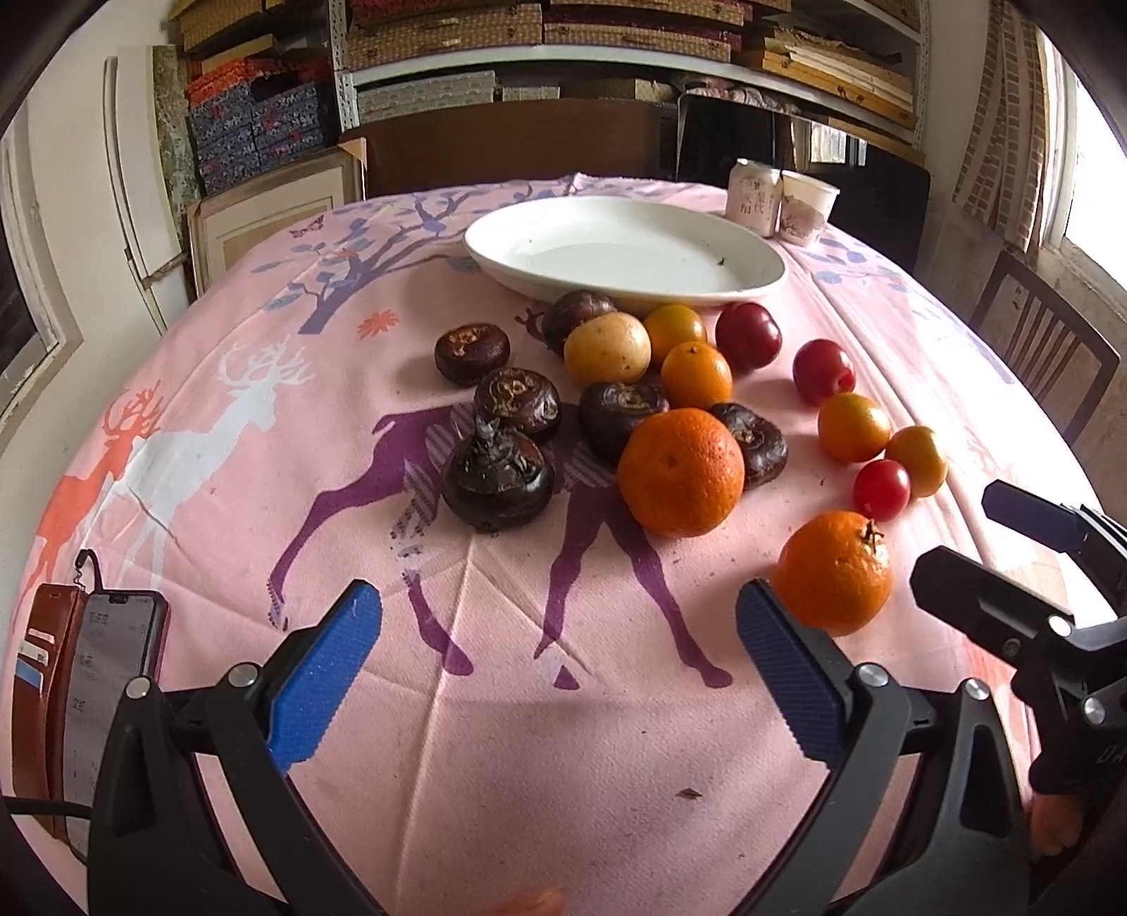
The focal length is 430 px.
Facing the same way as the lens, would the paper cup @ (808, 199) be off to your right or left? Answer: Right.
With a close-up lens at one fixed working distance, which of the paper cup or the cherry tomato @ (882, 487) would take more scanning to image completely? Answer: The paper cup.
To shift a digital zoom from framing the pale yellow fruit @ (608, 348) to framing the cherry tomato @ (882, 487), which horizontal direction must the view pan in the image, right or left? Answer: Right.
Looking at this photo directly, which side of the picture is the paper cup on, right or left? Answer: Right.
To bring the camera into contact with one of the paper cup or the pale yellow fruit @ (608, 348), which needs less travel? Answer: The pale yellow fruit.
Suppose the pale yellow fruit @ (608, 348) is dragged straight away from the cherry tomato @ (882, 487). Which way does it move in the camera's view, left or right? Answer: Left.
